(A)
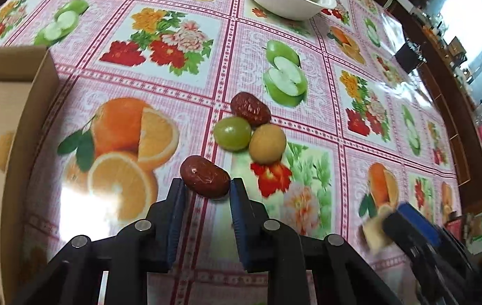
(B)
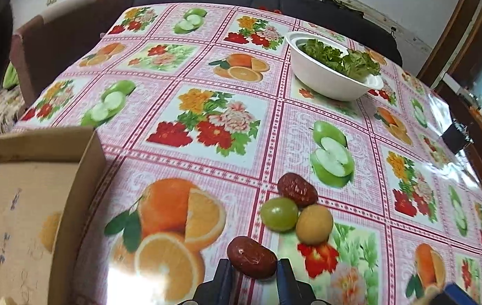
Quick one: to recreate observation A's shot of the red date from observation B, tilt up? no
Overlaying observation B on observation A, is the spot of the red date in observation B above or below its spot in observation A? below
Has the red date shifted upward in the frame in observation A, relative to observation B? yes
